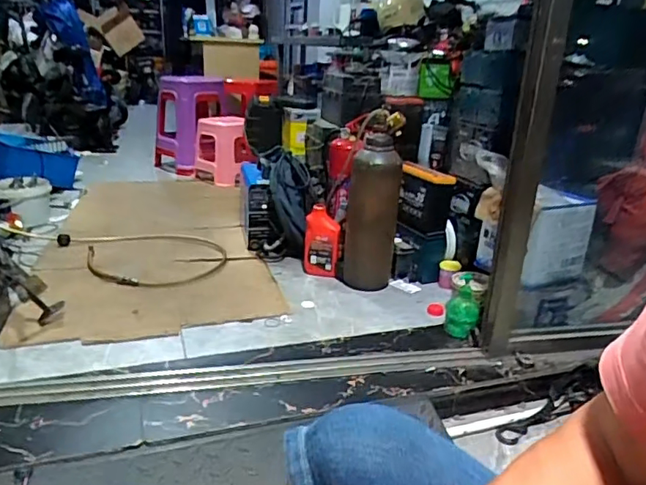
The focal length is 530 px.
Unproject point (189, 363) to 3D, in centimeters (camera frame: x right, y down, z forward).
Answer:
(-30.4, 27.6, 121.2)

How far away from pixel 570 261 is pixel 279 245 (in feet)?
3.003

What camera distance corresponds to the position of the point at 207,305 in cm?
148.4

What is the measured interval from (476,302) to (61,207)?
176.9 cm

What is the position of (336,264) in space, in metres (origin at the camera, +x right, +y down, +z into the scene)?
(0.045, 0.074, 1.760)

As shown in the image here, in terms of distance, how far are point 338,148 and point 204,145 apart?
45.40 inches

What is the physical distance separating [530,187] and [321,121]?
4.256 ft

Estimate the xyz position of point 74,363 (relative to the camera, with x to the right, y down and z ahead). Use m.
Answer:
(-0.559, 0.272, 1.198)

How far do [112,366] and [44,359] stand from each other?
0.165m

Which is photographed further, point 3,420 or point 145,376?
point 145,376

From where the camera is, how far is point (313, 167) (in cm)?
216.7

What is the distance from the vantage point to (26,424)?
1013 millimetres

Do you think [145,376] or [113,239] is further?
[113,239]

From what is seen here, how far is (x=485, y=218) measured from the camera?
1.406 m

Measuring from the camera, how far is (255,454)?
99.1 centimetres

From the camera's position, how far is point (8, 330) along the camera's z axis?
1.278m

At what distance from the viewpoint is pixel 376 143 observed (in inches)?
60.78

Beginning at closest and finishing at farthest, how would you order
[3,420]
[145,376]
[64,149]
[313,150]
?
1. [3,420]
2. [145,376]
3. [313,150]
4. [64,149]

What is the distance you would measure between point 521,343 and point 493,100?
0.746 meters

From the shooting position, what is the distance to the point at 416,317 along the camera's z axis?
149.6 centimetres

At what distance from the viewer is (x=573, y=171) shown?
169.7cm

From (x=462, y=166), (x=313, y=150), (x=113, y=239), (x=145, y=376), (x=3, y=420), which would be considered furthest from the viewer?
(x=313, y=150)

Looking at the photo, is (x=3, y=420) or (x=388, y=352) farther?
(x=388, y=352)
